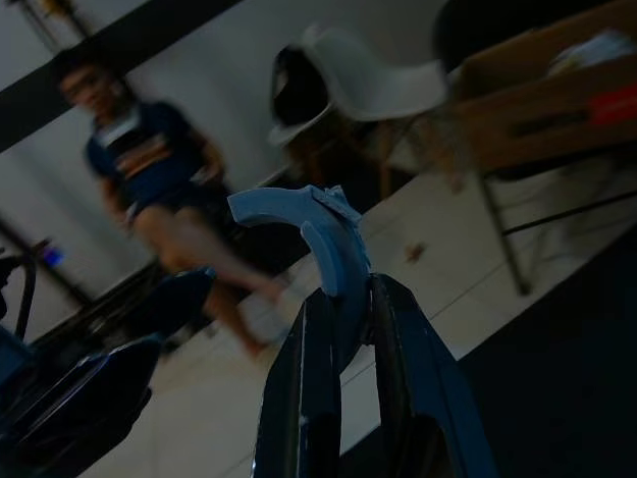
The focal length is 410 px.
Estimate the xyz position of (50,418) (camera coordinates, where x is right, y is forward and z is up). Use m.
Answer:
(-0.106, 0.165, -0.071)

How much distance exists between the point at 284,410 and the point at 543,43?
43.57 inches

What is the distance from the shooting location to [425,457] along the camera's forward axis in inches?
2.55

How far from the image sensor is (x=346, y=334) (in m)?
0.099

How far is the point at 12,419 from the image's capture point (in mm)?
165

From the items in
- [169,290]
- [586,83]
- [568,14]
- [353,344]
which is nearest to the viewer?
[353,344]

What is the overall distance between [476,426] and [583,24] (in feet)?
3.613

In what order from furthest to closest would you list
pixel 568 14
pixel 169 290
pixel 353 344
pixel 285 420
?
pixel 568 14, pixel 169 290, pixel 353 344, pixel 285 420

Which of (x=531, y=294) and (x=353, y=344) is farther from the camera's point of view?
(x=531, y=294)

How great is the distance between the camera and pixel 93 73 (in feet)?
4.602

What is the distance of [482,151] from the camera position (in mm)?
880

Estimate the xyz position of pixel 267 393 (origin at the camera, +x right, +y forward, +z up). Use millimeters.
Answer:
(-9, 73, -27)

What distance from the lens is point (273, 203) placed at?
0.120 meters

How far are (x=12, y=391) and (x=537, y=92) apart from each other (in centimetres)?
86.8

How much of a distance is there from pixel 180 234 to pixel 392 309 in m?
1.201

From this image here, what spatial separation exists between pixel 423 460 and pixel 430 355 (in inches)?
0.69

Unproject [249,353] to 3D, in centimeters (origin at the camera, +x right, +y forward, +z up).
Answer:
(-22.9, 136.8, -37.1)

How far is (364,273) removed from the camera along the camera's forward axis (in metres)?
0.102

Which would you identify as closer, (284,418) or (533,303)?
(284,418)

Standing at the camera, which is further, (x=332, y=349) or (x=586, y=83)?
(x=586, y=83)

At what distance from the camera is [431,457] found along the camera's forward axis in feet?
0.210

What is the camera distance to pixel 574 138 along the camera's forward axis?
2.638ft

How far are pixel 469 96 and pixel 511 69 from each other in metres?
0.117
